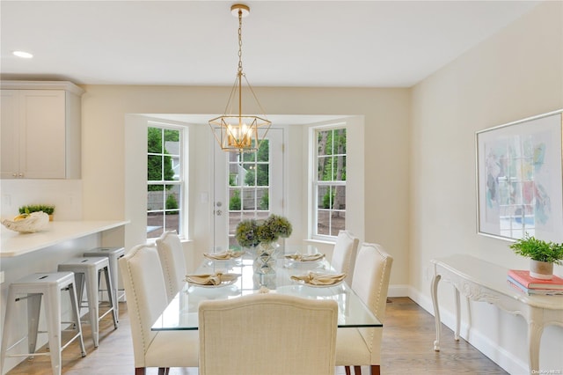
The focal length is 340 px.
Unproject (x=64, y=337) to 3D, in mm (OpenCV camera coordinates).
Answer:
(-1899, 1314, 2967)

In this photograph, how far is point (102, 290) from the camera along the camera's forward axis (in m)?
3.44

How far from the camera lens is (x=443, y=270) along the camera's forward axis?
2.56 metres

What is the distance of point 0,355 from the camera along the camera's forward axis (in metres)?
2.24

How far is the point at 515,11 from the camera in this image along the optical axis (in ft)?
7.30

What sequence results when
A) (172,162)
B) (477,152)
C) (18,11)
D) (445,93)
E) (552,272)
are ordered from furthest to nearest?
(172,162) → (445,93) → (477,152) → (18,11) → (552,272)

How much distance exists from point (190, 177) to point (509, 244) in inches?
141

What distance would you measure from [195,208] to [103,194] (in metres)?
1.15

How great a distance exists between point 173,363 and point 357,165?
2978 mm

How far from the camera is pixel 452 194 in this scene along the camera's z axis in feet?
10.2

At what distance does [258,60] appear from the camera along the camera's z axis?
3074mm

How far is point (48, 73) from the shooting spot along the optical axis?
11.2ft

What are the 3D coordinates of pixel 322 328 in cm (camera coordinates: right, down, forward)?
(14, 50, 119)

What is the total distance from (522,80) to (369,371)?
226 centimetres

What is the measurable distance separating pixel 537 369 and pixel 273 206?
331 centimetres

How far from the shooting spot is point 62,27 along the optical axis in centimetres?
243

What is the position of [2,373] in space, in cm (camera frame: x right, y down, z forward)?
(-189, 126, 229)

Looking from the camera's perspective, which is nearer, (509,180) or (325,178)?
(509,180)

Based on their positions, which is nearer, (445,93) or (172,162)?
(445,93)

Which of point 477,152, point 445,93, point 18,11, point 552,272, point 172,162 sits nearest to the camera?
point 552,272

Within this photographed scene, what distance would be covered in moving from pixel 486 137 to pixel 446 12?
975mm

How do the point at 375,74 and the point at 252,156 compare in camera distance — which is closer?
the point at 375,74

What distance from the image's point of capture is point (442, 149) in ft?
10.7
